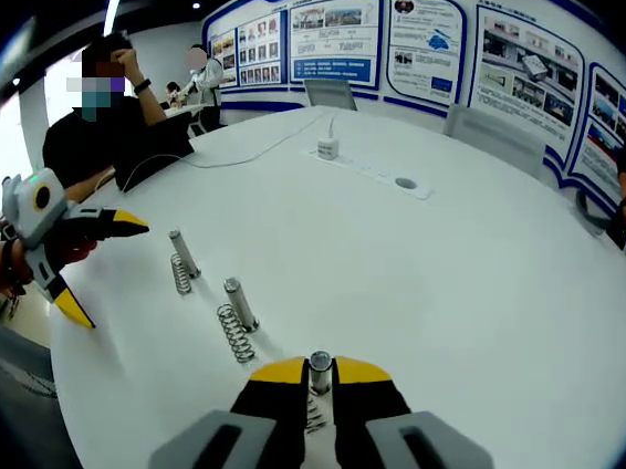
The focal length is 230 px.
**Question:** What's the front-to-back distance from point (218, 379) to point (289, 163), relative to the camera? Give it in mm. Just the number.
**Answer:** 301

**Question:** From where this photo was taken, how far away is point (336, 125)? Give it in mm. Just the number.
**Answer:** 698

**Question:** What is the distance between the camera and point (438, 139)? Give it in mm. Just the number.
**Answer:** 674

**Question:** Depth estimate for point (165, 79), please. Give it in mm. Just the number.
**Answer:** 2888

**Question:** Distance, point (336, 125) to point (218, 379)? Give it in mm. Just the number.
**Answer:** 740

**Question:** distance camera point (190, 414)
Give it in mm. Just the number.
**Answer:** 117

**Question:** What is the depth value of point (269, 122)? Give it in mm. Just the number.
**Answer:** 754

